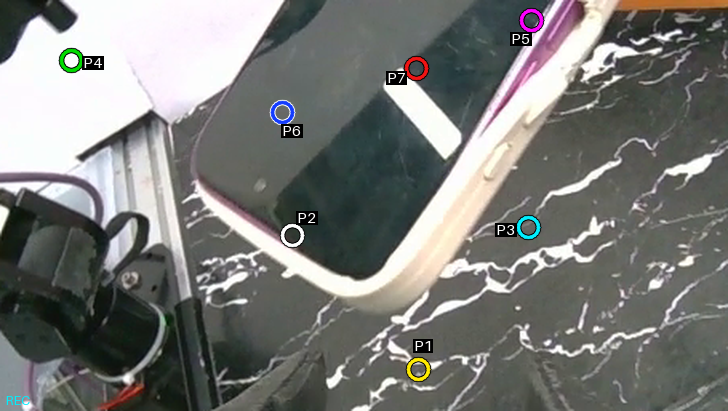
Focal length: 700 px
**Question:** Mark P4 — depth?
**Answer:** Mark P4 sits about 69.5 centimetres away.

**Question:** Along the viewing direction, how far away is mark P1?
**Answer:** I'd say 41.7 centimetres.

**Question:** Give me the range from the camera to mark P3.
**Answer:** Somewhere near 44.0 centimetres.

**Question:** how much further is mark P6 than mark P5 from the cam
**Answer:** Approximately 2.8 centimetres.

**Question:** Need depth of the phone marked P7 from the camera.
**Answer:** I'd estimate 13.7 centimetres.

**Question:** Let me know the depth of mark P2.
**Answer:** Its depth is about 13.7 centimetres.

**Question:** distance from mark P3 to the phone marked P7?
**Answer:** Roughly 32.0 centimetres in a straight line.

